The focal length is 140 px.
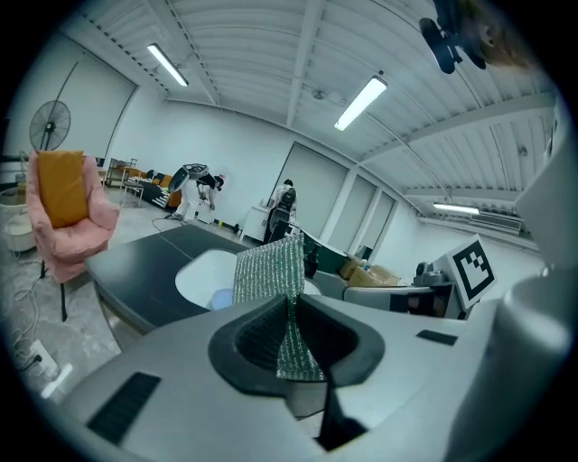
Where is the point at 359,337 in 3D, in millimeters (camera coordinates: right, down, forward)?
(33, 51, 50)

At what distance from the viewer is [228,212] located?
2.967 m

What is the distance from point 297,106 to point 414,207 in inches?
167.58

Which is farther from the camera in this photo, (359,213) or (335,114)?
(359,213)

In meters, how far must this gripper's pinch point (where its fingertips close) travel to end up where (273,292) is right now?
0.025

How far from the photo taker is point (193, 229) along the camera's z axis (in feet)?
1.750

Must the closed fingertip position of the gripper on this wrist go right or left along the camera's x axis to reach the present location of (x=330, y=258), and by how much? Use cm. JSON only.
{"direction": "right", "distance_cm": 88.4}

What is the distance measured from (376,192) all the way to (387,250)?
1.726m

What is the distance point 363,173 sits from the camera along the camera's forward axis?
3141 millimetres

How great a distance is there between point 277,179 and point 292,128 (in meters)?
1.187

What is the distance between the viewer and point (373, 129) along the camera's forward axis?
1.825 meters

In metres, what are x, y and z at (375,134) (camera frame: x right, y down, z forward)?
(1.558, -1.725, 1.929)

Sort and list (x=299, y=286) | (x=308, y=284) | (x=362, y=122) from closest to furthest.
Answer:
1. (x=299, y=286)
2. (x=308, y=284)
3. (x=362, y=122)

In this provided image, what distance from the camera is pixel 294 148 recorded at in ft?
9.699

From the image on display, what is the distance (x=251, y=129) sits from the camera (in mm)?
2683

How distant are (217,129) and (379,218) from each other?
15.923 ft

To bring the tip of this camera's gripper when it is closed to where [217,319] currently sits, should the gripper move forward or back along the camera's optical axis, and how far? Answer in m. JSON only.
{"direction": "back", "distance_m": 0.045}

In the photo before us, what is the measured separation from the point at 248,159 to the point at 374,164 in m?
2.980

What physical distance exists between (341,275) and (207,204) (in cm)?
336.8

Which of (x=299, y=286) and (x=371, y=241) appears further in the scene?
(x=371, y=241)

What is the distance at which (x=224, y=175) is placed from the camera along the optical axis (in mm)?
2657

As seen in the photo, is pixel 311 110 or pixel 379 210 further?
pixel 379 210

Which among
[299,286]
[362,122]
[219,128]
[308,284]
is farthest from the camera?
[219,128]

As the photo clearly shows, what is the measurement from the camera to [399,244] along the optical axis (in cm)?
348.5

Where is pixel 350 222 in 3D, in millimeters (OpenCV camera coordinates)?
(1645, -199, 3450)

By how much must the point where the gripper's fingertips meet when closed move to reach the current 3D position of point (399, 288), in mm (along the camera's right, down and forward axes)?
(110, 9, 6)

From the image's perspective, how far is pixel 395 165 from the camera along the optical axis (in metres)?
2.419
